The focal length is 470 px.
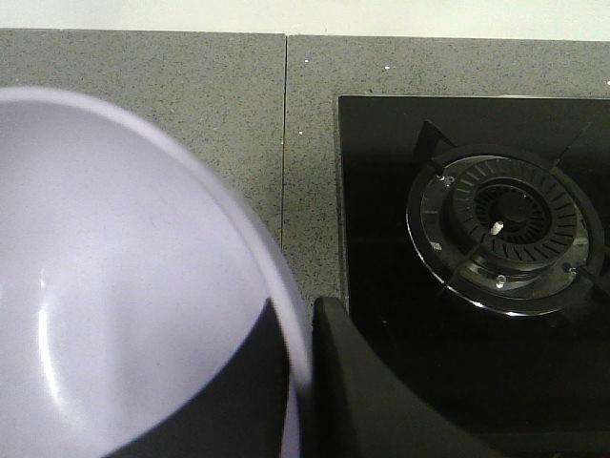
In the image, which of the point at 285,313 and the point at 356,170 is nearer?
the point at 285,313

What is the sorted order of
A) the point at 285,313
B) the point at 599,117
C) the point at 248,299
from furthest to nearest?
1. the point at 599,117
2. the point at 248,299
3. the point at 285,313

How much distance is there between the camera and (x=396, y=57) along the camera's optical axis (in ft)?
1.90

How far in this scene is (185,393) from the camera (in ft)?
0.48

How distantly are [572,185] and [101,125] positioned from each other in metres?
0.47

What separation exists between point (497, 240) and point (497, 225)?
1.8cm

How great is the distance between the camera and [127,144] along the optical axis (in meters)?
0.14

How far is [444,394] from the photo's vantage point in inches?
14.58

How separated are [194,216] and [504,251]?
33.0 cm

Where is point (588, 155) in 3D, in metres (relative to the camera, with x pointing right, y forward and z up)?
(0.300, 0.502, 0.063)

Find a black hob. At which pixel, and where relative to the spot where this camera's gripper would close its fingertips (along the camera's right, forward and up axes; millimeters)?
(381, 191), offset (77, 351, 53)

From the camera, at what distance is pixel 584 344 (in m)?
0.39

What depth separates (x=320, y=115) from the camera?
526 millimetres

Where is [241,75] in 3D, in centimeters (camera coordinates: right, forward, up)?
(-7.5, 55.6, 16.3)

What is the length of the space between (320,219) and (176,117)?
0.20 meters

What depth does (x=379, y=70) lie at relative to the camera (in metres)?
0.57

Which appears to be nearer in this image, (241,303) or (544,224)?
(241,303)

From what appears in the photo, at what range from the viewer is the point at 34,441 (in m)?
0.15
